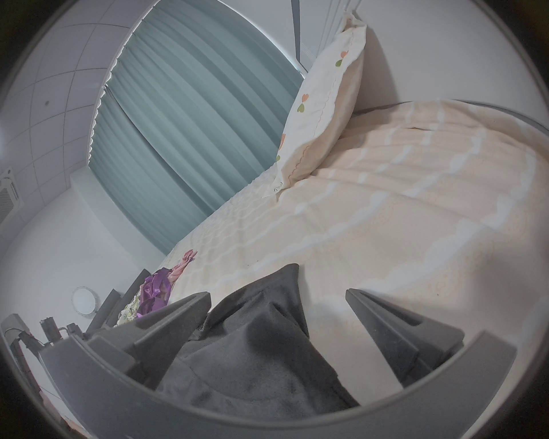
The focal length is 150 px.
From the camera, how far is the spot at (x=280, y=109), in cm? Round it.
105 cm

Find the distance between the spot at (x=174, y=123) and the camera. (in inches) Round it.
44 in

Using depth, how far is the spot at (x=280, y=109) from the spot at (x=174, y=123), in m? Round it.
1.04 m

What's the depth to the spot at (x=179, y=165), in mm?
1378 mm

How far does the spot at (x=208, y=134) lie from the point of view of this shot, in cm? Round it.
119 cm

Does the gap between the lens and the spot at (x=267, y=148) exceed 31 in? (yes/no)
Yes

